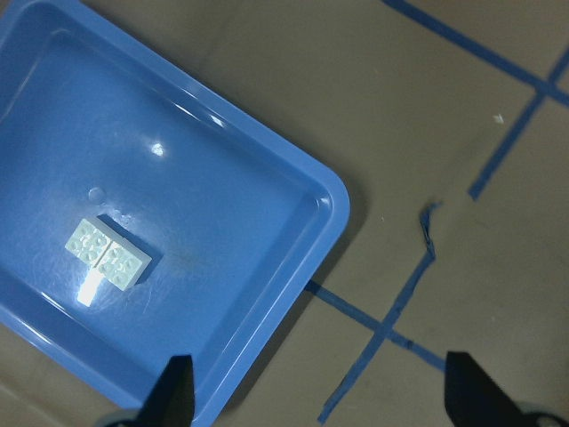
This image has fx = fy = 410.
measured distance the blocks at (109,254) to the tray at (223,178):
12 cm
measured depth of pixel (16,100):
37 cm
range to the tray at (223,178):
36 cm
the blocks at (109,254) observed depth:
35 cm
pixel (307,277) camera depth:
32 cm
